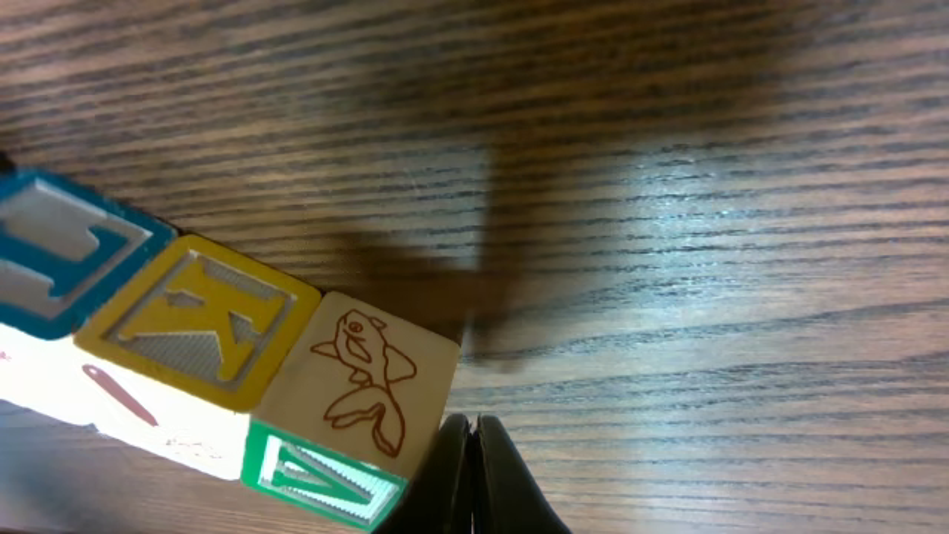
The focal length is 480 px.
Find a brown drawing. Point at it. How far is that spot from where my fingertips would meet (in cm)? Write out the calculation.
Where the fingertips would meet: at (469, 441), depth ≈ 9.5 cm
Brown drawing: at (380, 365), depth ≈ 8.9 cm
Forward = object depth - fingertip depth = 8.9 - 9.5 = -0.6 cm
Right of the fingertips ≈ -1.6 cm
Down from the fingertips ≈ -1.6 cm
Straight-line distance = sqrt(forward^2 + right^2 + down^2) = sqrt((-0.6)^2 + (-1.6)^2 + (-1.6)^2) = 2.3 cm
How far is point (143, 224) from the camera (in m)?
0.09
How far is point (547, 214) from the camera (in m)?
0.07
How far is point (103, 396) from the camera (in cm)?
8.3
